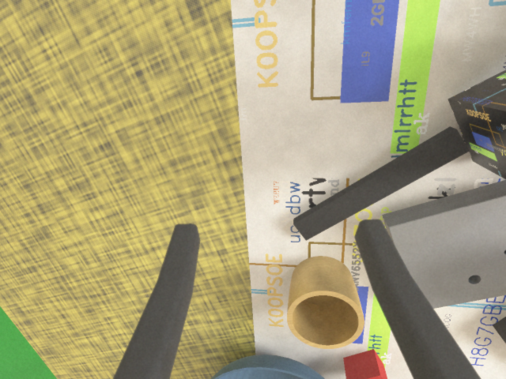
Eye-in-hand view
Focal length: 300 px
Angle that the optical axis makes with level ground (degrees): 66
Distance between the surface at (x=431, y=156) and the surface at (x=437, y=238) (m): 0.07
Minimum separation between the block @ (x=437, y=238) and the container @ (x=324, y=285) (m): 0.04
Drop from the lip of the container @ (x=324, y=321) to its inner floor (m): 0.05
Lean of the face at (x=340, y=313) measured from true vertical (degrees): 3
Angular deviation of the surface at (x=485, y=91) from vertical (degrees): 0
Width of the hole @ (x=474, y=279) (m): 0.01
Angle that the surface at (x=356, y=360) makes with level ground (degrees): 90
